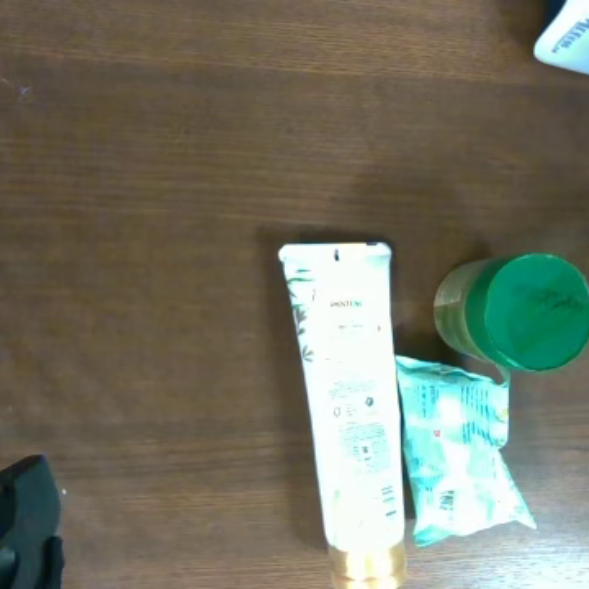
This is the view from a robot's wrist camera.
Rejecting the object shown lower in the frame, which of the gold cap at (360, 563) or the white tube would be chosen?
the white tube

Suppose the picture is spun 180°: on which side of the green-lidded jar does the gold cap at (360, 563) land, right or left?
right

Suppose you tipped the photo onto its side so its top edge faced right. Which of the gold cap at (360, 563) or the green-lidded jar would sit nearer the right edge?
the green-lidded jar

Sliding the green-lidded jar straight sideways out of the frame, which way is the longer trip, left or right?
left

